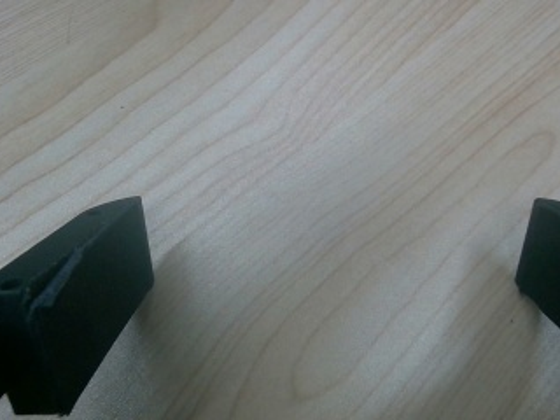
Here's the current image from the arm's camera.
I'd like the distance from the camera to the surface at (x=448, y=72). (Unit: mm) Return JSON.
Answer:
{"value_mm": 145}
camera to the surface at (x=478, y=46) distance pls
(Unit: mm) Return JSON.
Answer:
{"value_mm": 149}
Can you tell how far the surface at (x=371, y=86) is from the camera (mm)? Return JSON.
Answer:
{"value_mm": 145}
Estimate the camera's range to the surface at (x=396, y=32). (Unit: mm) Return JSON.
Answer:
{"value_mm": 153}
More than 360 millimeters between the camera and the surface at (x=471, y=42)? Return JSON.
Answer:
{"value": false}
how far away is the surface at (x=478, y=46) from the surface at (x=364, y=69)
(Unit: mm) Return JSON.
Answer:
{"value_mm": 49}
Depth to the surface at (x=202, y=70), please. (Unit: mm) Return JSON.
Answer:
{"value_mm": 150}
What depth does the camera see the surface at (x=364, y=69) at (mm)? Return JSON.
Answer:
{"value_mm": 147}
